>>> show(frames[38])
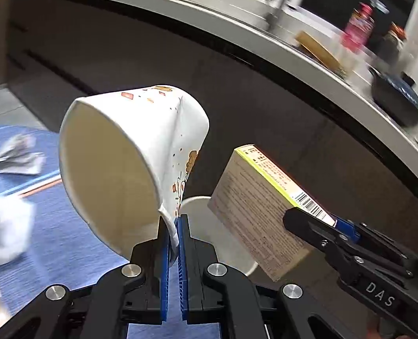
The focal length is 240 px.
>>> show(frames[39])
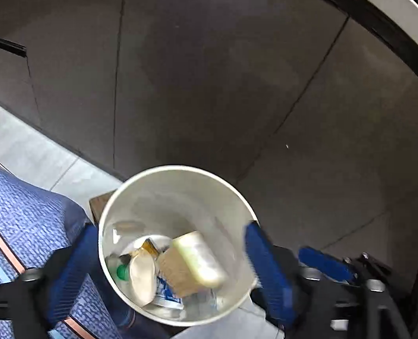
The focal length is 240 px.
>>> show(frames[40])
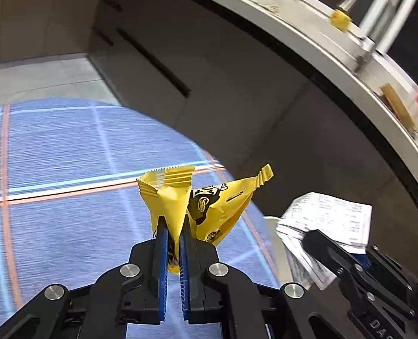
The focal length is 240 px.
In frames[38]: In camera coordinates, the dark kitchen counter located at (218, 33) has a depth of 511 mm.
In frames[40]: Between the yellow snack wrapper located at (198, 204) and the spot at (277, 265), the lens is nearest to the yellow snack wrapper located at (198, 204).
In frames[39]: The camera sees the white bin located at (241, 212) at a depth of 319 mm.
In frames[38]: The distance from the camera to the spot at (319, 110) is 506 mm.
